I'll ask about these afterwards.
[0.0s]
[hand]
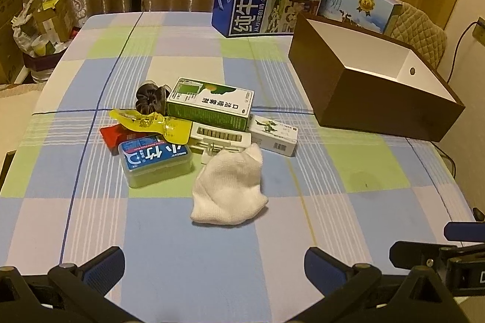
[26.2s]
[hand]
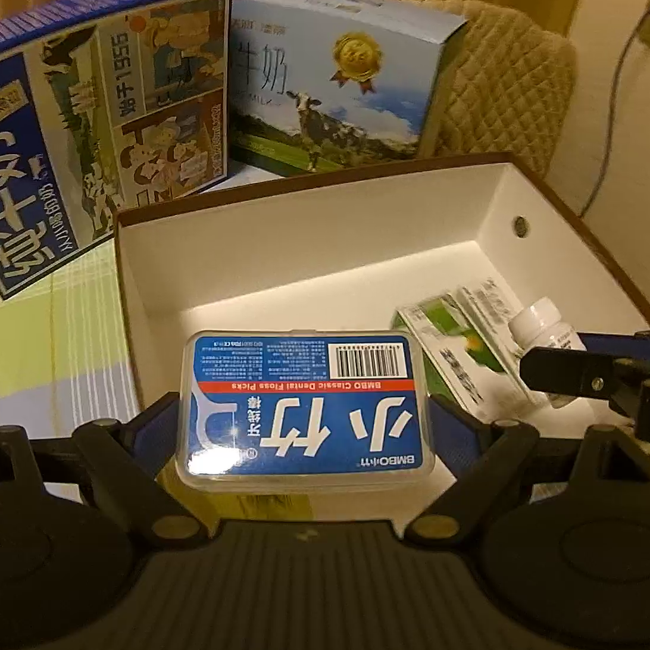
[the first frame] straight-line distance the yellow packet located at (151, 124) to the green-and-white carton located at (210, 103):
83 millimeters
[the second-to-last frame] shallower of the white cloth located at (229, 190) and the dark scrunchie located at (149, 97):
the white cloth
